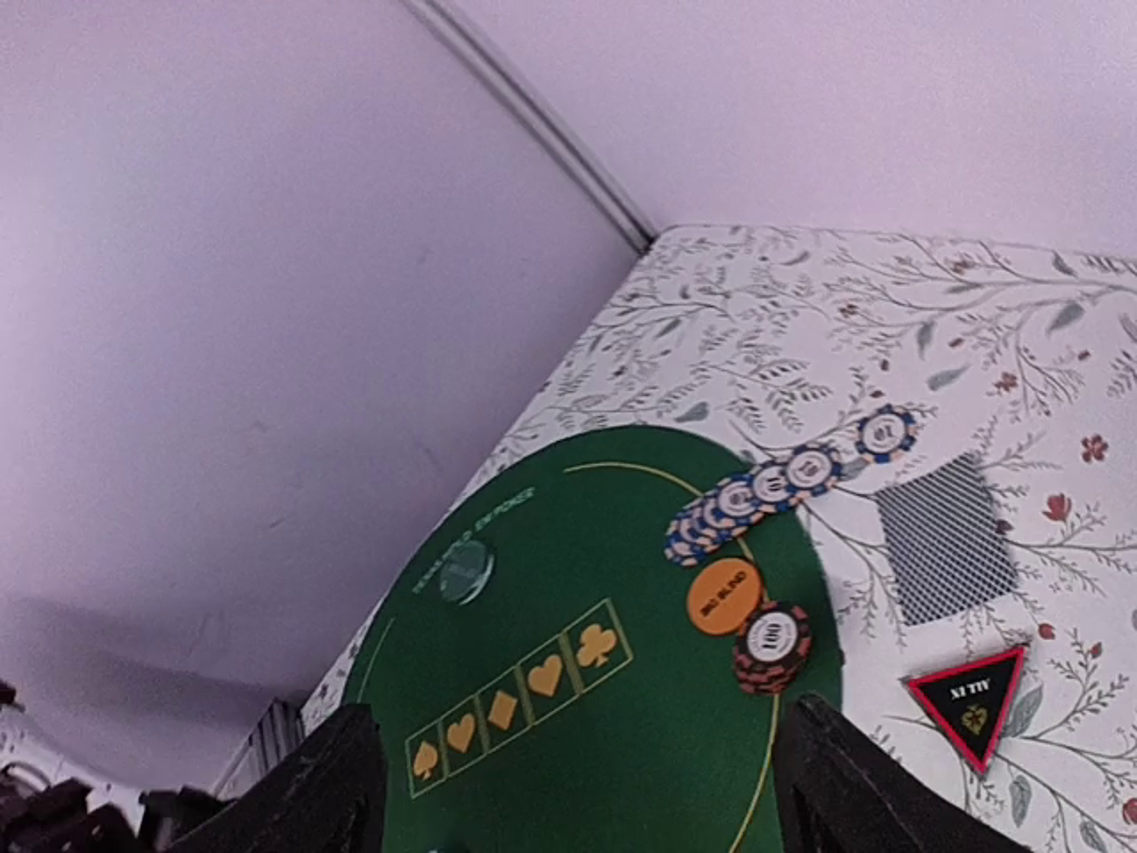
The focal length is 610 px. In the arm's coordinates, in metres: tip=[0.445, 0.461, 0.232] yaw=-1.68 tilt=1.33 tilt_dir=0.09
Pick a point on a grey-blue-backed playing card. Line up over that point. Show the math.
Grey-blue-backed playing card: pixel (949, 558)
Where the gripper would land: (890, 810)
Offset right in the image ≈ 0.065 m
Offset up in the image ≈ 0.113 m
Image right, in the arm's axes = (cos(yaw), sin(yaw)) = (cos(-1.68), sin(-1.68)) = (-0.109, -0.994)
Image up, in the arm's axes = (-sin(yaw), cos(yaw)) = (0.994, -0.109)
Move = offset right * image right + offset up * image up = 0.065 * (-0.109, -0.994) + 0.113 * (0.994, -0.109) = (0.105, -0.077) m
New position = tip + move = (0.445, 0.461) + (0.105, -0.077) = (0.550, 0.384) m
Length of the move = sqrt(0.105^2 + (-0.077)^2) = 0.130 m
Lined up to begin with (within 0.02 m)? 0.130 >= 0.02, so no
